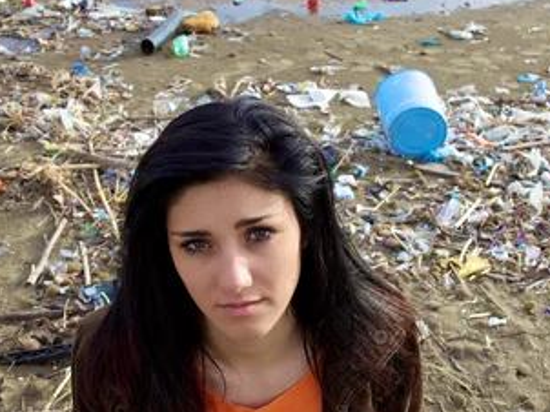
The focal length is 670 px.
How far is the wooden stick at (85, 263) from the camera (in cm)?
436.7
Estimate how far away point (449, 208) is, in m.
4.949
